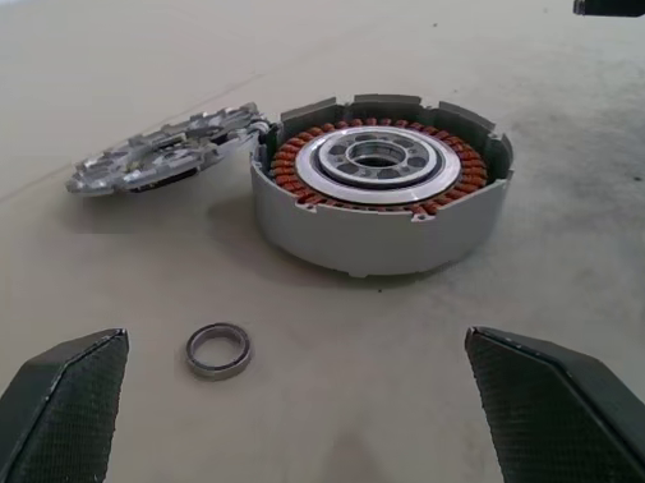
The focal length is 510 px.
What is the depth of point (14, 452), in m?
0.060
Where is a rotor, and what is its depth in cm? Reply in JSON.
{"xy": [166, 150], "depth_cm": 21.7}
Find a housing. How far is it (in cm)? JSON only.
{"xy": [379, 183], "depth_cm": 17.6}
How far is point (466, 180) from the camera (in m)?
0.177
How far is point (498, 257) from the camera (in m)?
0.182
